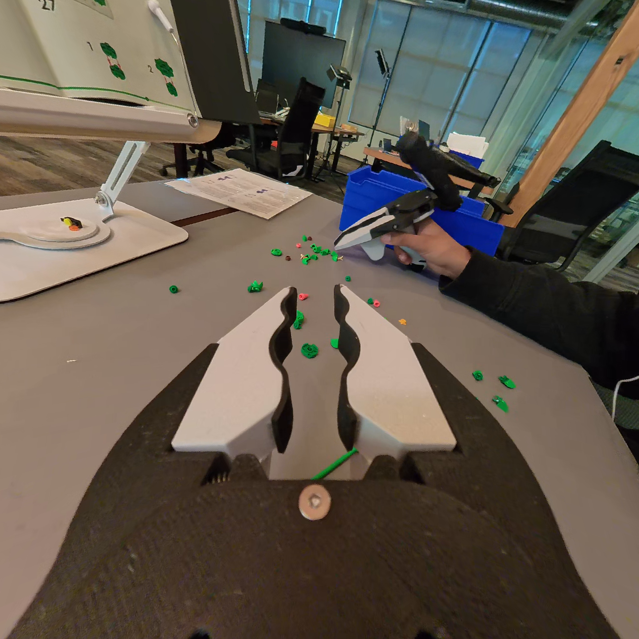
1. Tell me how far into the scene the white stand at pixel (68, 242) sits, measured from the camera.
28.6 cm.
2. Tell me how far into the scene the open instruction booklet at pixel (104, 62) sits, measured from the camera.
21.0 cm.
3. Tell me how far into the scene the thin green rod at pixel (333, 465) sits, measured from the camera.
17.6 cm.
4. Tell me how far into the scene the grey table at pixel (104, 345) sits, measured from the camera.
21.0 cm.
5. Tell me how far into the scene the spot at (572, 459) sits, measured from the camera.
23.1 cm.
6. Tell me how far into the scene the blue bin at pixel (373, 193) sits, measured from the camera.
47.8 cm.
